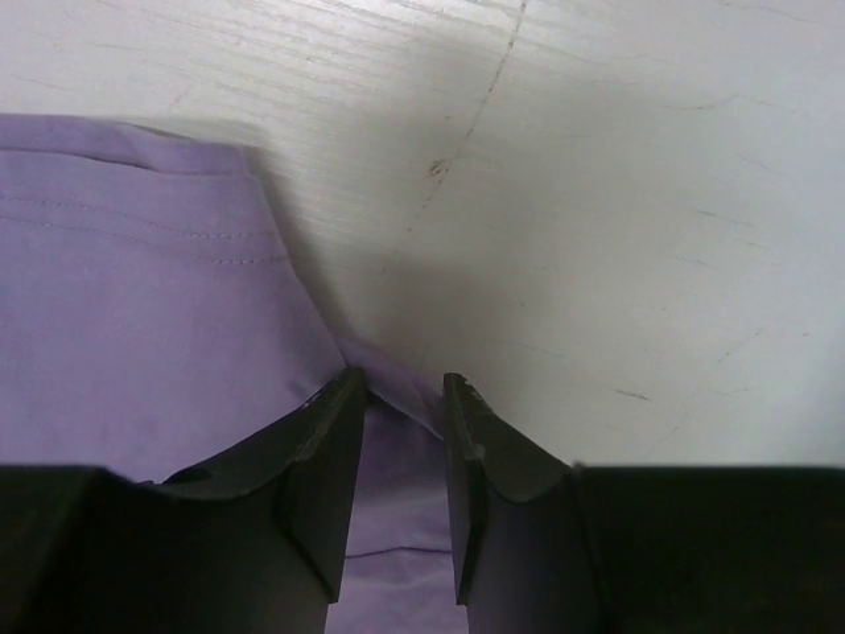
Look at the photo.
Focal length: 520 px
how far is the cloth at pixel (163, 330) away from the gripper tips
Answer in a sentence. Distance is 73 millimeters.
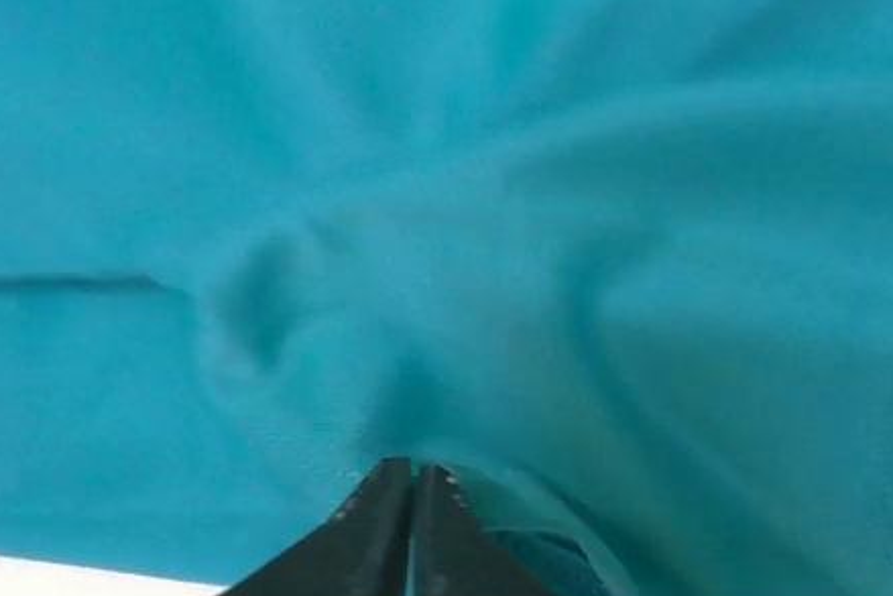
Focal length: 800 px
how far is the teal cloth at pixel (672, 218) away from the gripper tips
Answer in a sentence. Distance is 68 millimeters.
